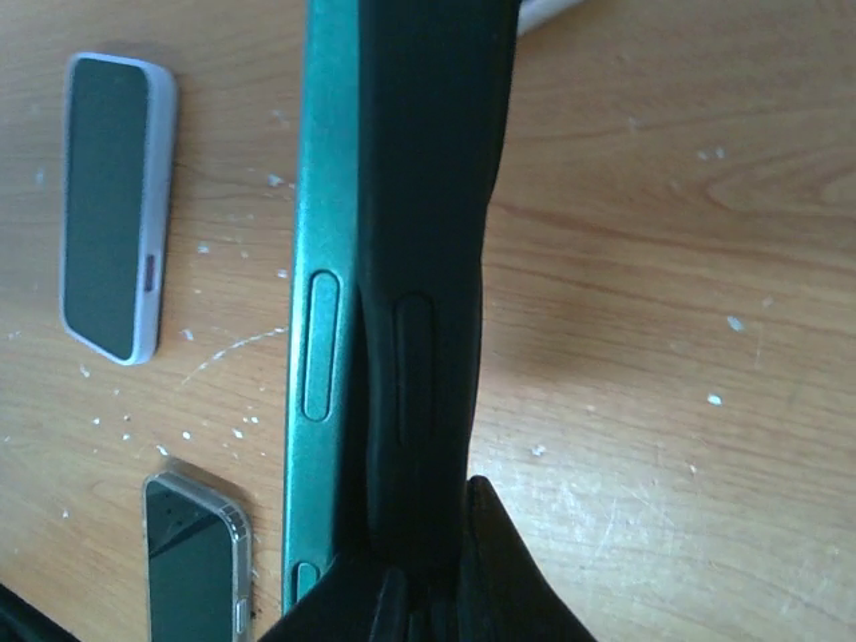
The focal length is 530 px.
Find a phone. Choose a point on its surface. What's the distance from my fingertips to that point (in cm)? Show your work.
Where the fingertips would meet: at (435, 496), depth ≈ 9.6 cm
Phone: at (121, 99), depth ≈ 24.8 cm
Ahead = object depth − fingertip depth = 24.8 − 9.6 = 15.2 cm
Right of the fingertips ≈ -14.8 cm
Down from the fingertips ≈ -13.7 cm
Distance = √(ahead² + right² + down²) = √(15.2² + (-14.8)² + (-13.7)²) = 25.3 cm
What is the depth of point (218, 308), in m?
0.252
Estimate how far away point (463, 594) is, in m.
0.066
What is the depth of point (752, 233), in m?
0.143
